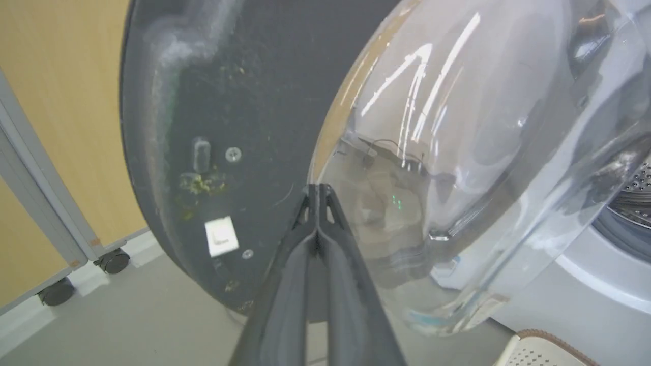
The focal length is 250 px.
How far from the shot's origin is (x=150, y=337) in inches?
20.13

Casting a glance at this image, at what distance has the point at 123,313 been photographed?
0.554 metres

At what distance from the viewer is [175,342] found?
1.655 ft

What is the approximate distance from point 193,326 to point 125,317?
16.9 cm

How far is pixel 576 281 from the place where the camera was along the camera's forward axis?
0.398m

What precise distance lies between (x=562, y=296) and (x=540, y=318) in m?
0.079

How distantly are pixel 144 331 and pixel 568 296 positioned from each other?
0.846 m

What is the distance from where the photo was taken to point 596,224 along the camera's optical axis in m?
0.369

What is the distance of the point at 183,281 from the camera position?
0.631 meters

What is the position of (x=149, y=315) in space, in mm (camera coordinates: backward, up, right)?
(-551, -322, -397)

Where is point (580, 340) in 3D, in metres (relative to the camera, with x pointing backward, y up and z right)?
(-0.430, -0.315, 0.491)

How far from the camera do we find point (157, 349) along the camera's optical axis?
0.492m

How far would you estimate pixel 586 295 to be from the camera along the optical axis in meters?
0.395

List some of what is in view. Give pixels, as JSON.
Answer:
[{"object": "wheeled yellow cabinet", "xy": [61, 152]}]
